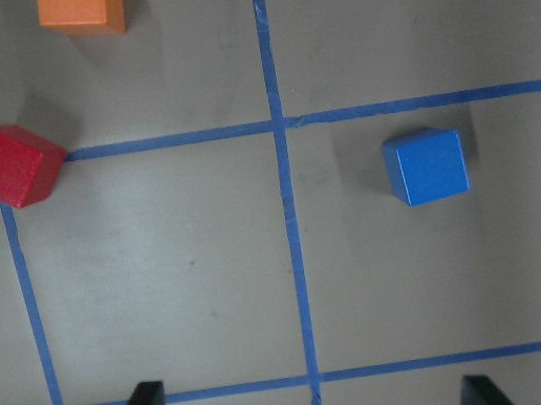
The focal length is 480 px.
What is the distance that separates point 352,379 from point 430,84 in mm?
282

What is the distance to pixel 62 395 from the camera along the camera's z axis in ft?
1.524

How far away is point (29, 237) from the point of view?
0.437 m

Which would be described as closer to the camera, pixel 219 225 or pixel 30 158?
pixel 30 158

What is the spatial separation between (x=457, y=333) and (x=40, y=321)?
39.1cm

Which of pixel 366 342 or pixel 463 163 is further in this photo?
pixel 366 342

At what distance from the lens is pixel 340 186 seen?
42.8cm

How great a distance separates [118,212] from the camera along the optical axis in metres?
0.433

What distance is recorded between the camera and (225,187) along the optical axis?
42.8 centimetres

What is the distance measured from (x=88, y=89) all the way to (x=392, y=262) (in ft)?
1.005

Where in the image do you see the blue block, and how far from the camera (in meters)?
[426, 166], 0.375 meters

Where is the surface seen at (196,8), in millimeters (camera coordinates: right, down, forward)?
(-61, -159, 401)

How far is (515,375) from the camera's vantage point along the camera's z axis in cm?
46.1

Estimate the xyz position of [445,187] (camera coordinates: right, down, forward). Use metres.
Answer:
(0.137, -0.011, 0.378)

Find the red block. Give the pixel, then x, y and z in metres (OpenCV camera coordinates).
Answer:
[12, 166], at (-0.199, -0.027, 0.377)

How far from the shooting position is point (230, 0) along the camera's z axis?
15.74 inches

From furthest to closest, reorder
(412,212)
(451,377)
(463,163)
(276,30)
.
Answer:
(451,377)
(412,212)
(276,30)
(463,163)

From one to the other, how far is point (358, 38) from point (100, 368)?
15.01 inches

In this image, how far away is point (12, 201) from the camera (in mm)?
381
